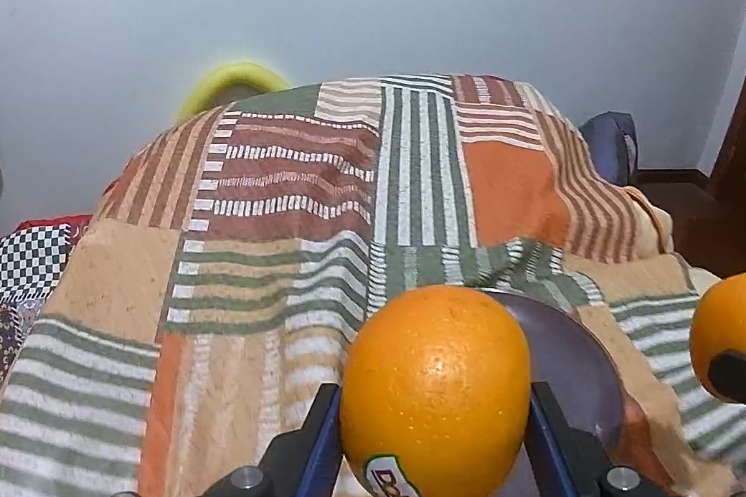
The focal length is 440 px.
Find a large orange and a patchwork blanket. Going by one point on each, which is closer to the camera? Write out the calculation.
Large orange: at (437, 370), depth ≈ 9.5 cm
Patchwork blanket: at (219, 286), depth ≈ 35.5 cm
Compare the depths: 9.5 < 35.5
Answer: large orange
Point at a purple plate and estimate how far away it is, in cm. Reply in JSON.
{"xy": [569, 357], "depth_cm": 32.4}
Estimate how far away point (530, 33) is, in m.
1.26
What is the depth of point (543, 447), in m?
0.10
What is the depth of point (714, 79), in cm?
164.3
